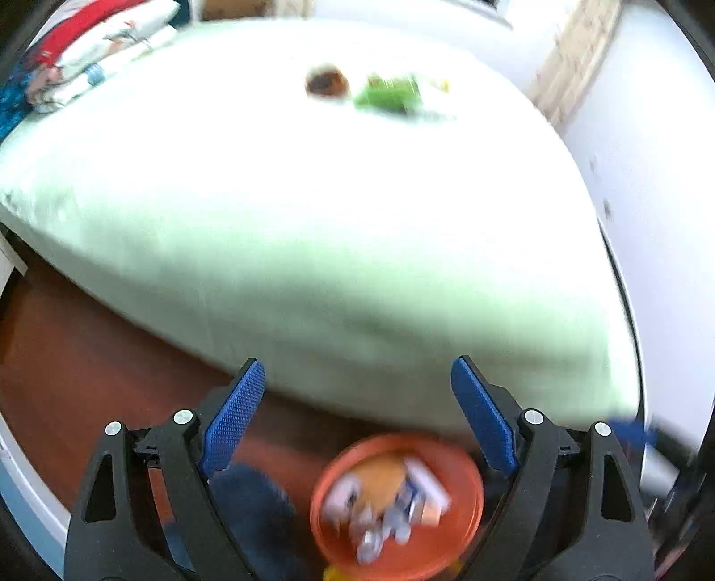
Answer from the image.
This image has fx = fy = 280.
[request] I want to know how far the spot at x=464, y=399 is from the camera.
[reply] 100 mm
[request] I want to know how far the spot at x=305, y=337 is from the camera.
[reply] 180 mm
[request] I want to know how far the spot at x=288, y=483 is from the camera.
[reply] 477 mm
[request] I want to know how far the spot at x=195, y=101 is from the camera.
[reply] 240 mm
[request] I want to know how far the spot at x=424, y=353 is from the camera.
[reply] 172 mm
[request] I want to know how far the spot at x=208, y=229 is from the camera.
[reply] 157 mm
